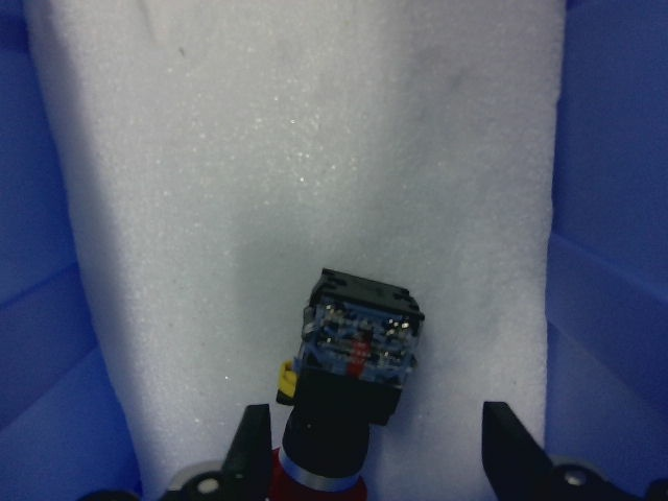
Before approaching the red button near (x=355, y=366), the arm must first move 1cm left and 2cm up.
